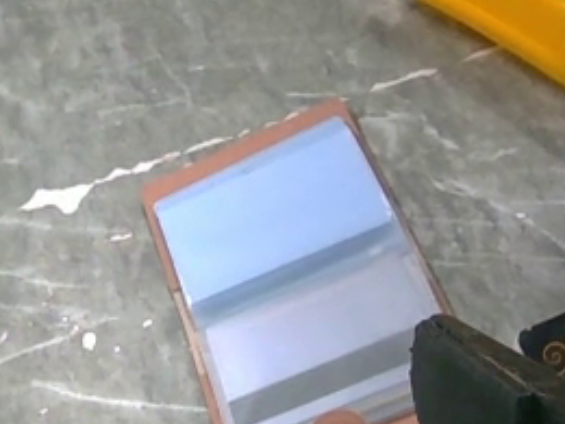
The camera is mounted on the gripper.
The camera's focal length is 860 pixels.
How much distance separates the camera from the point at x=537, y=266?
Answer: 13.7 inches
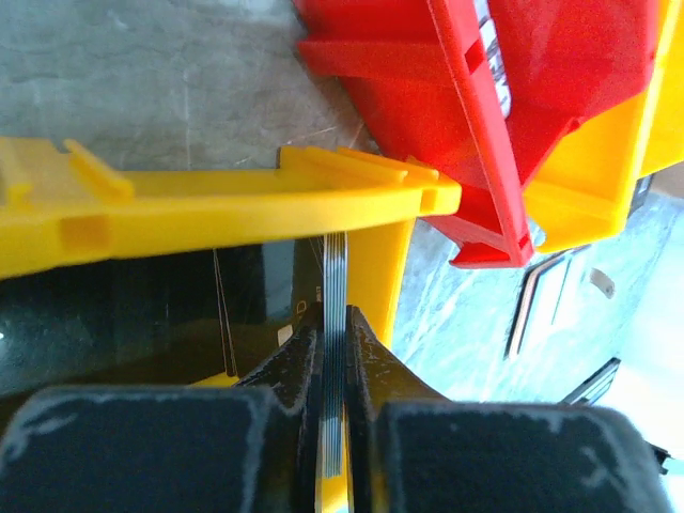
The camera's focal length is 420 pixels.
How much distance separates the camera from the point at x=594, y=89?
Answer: 8.6 inches
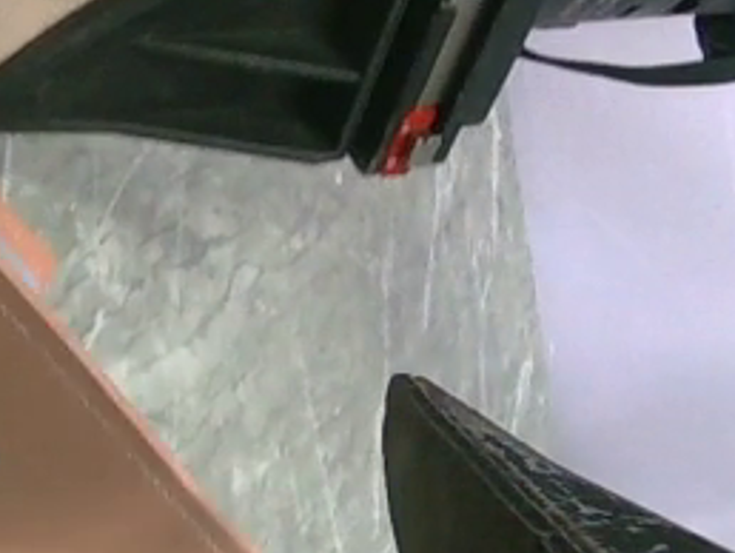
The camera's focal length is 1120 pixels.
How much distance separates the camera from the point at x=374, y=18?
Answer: 9.0 inches
